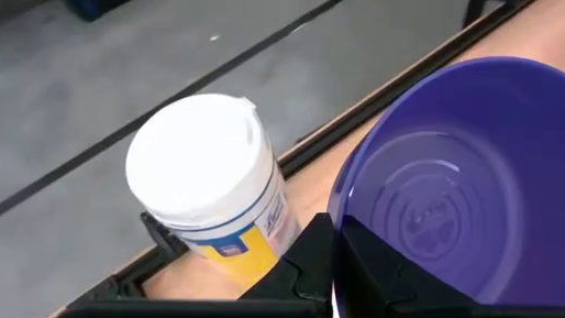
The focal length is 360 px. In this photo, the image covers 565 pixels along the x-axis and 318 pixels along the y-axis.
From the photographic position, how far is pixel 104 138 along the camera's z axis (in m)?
1.826

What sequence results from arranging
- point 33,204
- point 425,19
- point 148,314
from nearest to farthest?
point 148,314 → point 33,204 → point 425,19

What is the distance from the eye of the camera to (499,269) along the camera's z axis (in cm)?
15.1

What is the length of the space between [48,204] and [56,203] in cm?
3.7

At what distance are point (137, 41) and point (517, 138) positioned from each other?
8.005 ft

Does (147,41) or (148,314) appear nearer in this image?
(148,314)

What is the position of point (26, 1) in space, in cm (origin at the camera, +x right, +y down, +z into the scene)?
(-189.3, -116.6, 273.8)

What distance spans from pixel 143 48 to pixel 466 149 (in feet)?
7.686

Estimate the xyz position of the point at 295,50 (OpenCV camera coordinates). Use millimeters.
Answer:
(73, -599, 1976)

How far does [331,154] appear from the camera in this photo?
19.12 inches

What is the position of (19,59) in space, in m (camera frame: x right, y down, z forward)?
(-1.674, -0.629, 2.342)

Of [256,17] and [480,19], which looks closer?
[480,19]

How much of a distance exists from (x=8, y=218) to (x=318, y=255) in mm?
2016

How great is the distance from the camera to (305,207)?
44.8 centimetres

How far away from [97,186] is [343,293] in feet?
5.896

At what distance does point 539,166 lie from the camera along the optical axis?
0.143 m

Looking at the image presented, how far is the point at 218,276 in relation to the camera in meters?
0.417

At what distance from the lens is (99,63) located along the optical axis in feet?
7.182

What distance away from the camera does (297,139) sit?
1622mm

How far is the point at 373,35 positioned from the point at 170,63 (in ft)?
3.776

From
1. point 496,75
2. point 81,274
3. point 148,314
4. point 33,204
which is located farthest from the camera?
point 33,204

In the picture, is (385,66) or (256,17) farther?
(256,17)

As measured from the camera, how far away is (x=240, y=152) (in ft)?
0.811
